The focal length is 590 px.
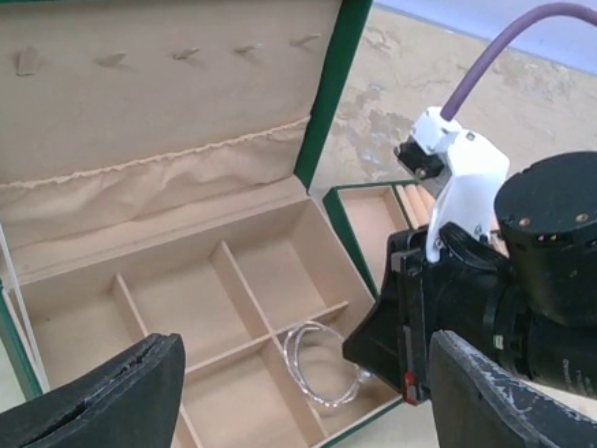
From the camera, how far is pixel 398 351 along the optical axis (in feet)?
1.196

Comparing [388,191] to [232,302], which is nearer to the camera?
[232,302]

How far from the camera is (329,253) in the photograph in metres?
0.456

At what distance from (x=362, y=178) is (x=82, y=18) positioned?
1.116 feet

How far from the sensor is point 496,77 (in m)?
0.759

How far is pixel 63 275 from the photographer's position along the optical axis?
361mm

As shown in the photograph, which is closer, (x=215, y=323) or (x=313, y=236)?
(x=215, y=323)

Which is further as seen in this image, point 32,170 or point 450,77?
point 450,77

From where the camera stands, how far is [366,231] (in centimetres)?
53.6

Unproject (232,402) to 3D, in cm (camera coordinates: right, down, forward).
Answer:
(-4.5, 12.5, 41.1)

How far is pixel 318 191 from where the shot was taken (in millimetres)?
544

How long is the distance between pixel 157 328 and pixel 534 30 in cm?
68.7

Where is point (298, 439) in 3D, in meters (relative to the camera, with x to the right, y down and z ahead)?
(0.001, 0.154, 0.415)

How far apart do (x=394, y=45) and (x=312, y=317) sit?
0.403 m

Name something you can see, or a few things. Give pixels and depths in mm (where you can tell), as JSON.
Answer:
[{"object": "hoop", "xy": [291, 355]}, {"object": "box lid", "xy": [159, 118], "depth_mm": 346}]

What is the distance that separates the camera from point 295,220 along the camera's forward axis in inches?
18.59

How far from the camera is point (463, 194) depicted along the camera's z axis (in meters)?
0.316

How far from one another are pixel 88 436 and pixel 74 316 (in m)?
0.333
